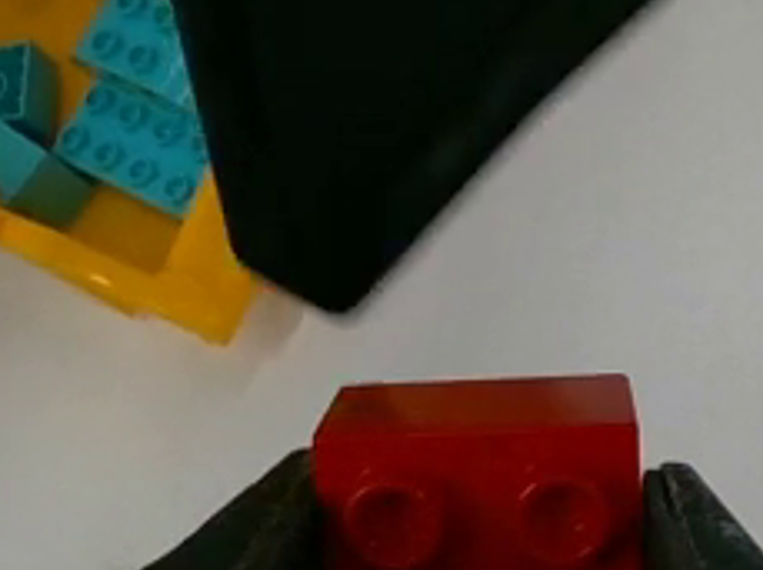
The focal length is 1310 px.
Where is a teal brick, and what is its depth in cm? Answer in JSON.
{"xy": [124, 138], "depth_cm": 44.3}
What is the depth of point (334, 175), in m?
0.10
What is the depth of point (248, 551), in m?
0.11
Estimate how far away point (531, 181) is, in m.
0.43
